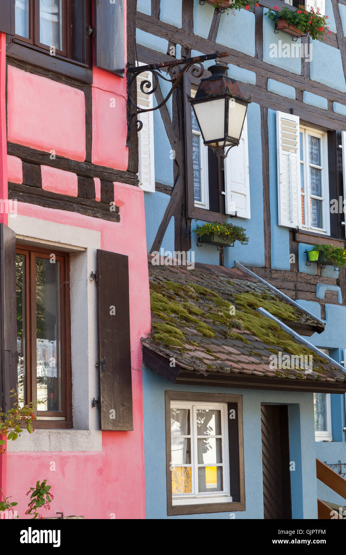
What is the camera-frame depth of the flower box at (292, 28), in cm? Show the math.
Edges: (275, 24), (305, 35)
Actual span across the line of sight ~ 40.7 cm
Apparent span = sqrt((305 - 275)**2 + (35 - 24)**2) = 32 px
Focal length ~ 1800 px
Depth = focal length * actual span / apparent span = 1800 * 40.7 / 32 = 2289.4 cm
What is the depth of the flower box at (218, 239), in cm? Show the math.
Edges: (199, 237), (233, 243)
Actual span across the line of sight ~ 39.0 cm
Apparent span = sqrt((233 - 199)**2 + (243 - 237)**2) = 35 px
Depth = focal length * actual span / apparent span = 1800 * 39.0 / 35 = 2005.7 cm
